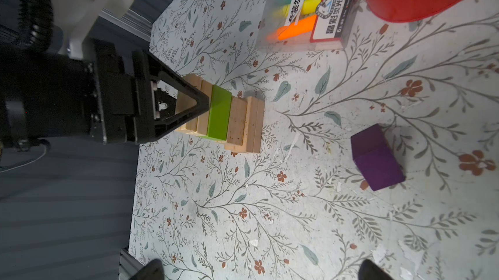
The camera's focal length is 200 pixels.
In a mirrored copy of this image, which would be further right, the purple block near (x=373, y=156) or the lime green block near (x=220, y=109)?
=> the lime green block
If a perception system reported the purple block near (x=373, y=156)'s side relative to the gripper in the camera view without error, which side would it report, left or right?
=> right
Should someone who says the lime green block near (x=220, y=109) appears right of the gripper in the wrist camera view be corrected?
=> yes
